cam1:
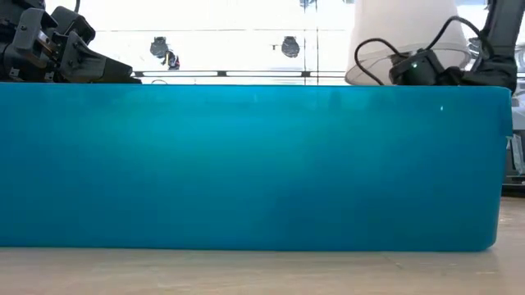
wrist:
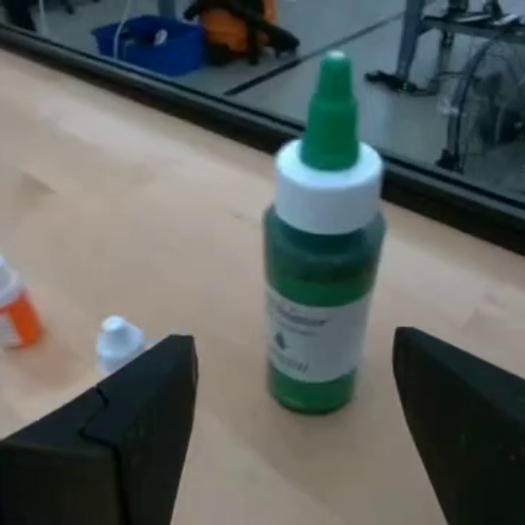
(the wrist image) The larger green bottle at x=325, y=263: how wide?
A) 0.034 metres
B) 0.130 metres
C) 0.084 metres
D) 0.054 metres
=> A
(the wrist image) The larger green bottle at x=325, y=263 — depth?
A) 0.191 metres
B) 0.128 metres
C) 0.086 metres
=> B
